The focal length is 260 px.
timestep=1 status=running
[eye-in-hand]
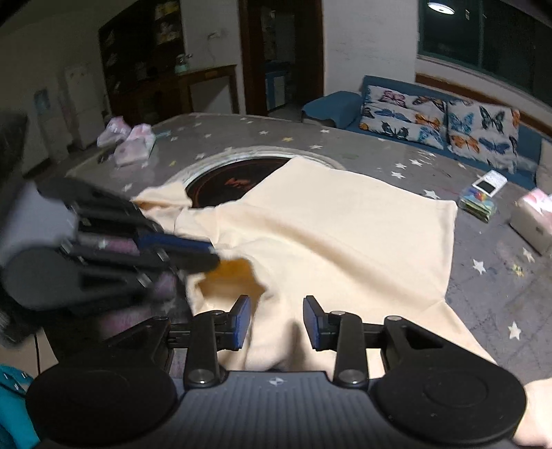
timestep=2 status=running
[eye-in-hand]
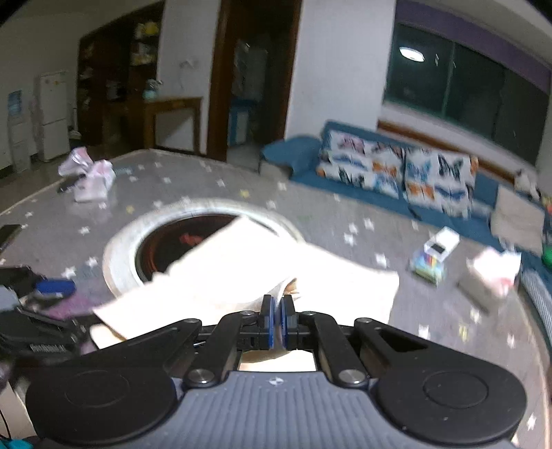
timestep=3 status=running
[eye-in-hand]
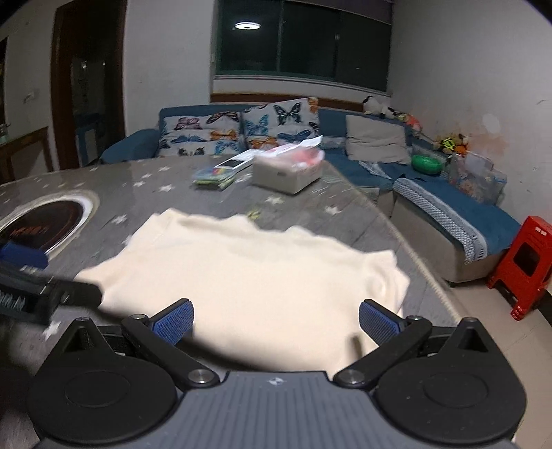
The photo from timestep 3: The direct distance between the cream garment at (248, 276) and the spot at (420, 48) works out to 2.967 m.
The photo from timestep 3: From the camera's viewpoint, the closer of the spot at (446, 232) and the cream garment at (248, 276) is the cream garment at (248, 276).
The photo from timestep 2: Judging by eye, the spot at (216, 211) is 0.475 m from the camera.
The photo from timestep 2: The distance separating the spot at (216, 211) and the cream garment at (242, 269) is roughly 0.179 m.
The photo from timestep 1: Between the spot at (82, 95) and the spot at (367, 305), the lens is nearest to the spot at (367, 305).
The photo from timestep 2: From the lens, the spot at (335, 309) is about 0.292 m away.
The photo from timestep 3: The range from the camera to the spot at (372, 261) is 0.227 m.
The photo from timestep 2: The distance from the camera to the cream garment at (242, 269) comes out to 0.338 m.
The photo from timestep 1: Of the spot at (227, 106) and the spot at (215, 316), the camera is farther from the spot at (227, 106).
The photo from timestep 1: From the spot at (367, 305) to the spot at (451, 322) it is 0.076 m.
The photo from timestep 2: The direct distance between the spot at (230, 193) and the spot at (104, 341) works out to 0.402 m.
